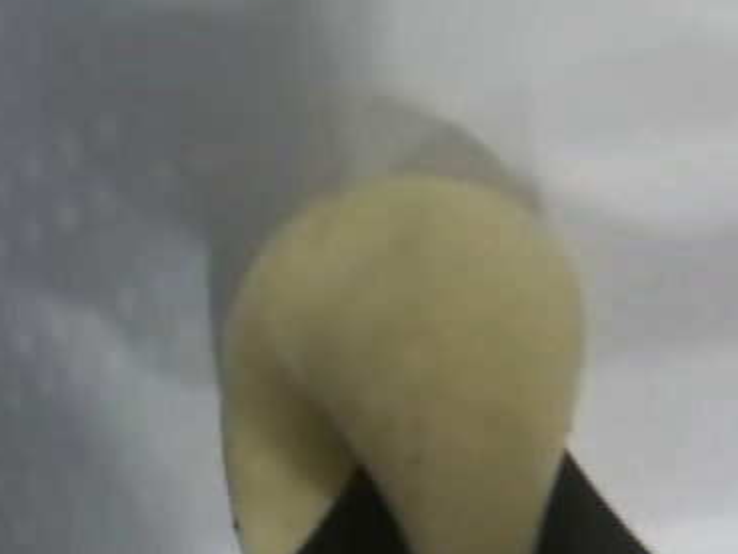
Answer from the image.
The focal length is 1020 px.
[request] Looking at this photo, what's the depth of point (687,177)?
[reply] 5.4 inches.
[request] I'm wondering how far point (267,159) is from point (333,151).
[reply] 0.4 inches.
[request] what's the gap in depth from point (267,159) to point (75,545)
[reply] 0.9 inches.
[request] How far is point (657,401) from where the picture was taken?
[reply] 5.7 inches.
[request] Let me know the depth of point (333,151).
[reply] 5.5 inches.
